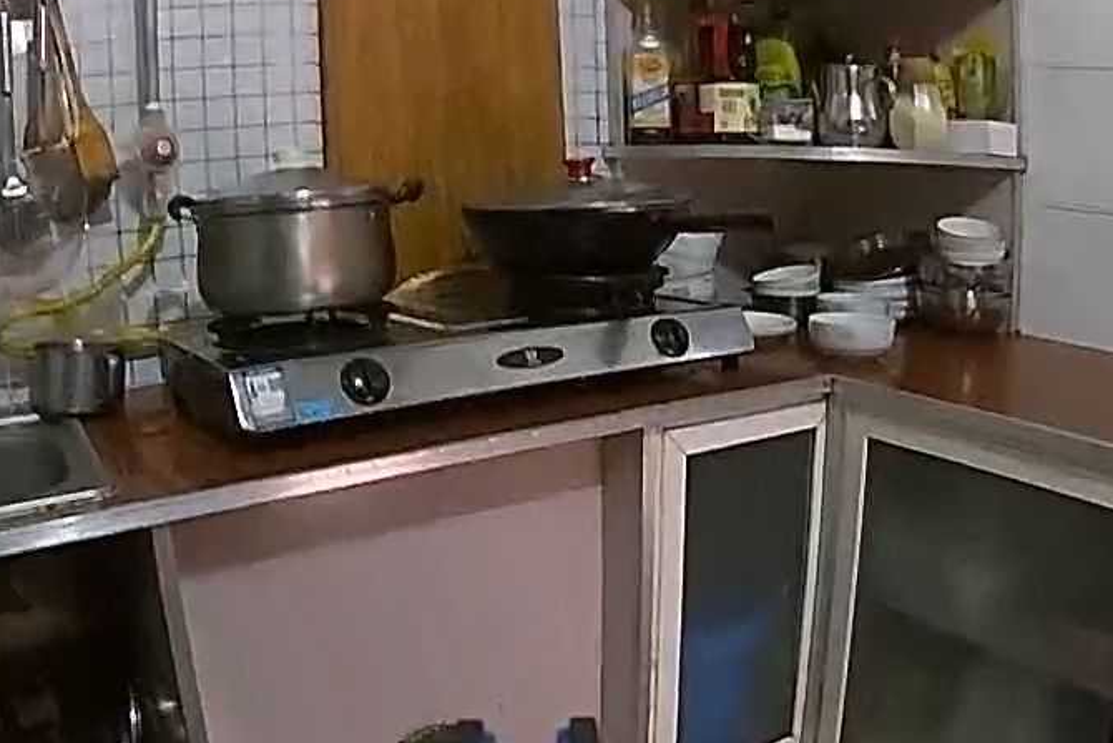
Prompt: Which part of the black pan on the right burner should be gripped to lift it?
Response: Handle

Prompt: the pot at (289, 250) how wide
Round it. Reply in plain English.
Response: The pot at (289, 250) measures 0.24 m across.

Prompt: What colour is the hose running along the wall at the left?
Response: The hose is yellow.

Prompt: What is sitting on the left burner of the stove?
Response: A metal pot with a lid

